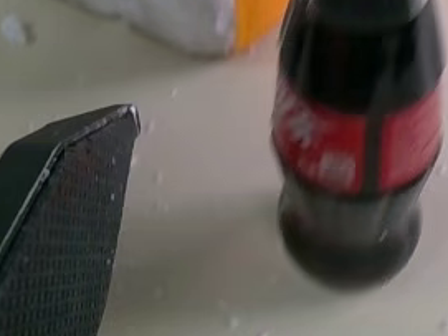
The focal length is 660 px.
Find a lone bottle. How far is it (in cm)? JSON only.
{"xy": [362, 55], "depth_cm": 16.7}
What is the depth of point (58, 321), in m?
0.07
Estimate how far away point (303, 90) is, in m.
0.18
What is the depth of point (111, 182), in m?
0.09
